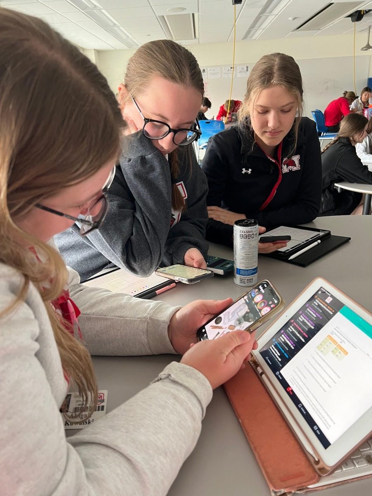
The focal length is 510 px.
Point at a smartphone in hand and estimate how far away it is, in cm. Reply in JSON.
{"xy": [245, 312], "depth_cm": 80.5}
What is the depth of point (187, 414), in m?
0.650
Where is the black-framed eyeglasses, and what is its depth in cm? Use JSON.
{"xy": [91, 211], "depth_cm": 68.7}
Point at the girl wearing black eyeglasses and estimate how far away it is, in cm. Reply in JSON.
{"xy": [151, 172], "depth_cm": 109.4}
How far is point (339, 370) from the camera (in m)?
0.666
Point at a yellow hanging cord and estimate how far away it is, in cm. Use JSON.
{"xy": [233, 61], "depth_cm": 461.0}
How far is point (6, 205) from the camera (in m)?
0.576
